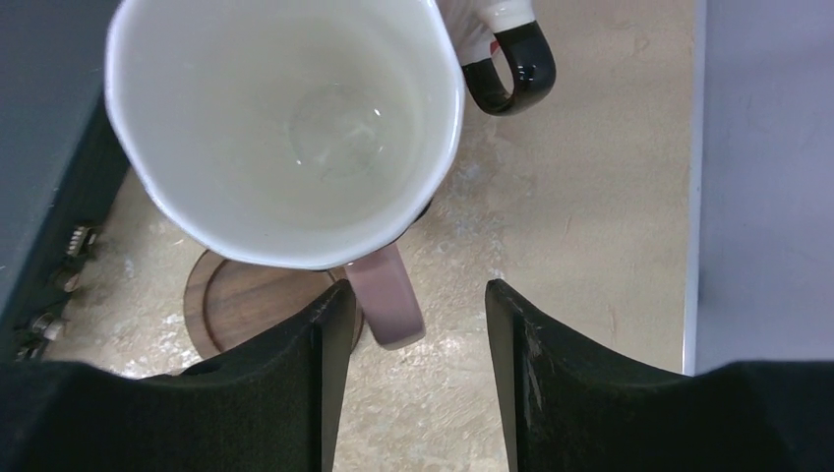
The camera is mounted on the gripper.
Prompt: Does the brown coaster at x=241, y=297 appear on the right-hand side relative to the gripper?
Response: no

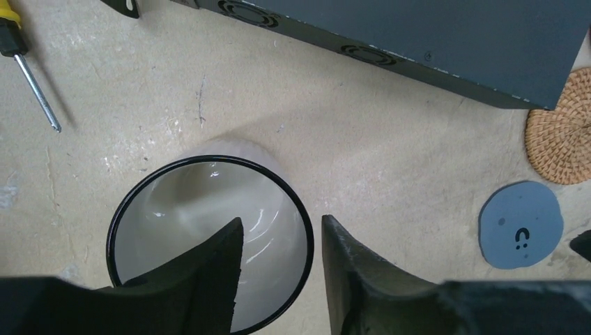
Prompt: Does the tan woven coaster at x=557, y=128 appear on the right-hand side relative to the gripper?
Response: yes

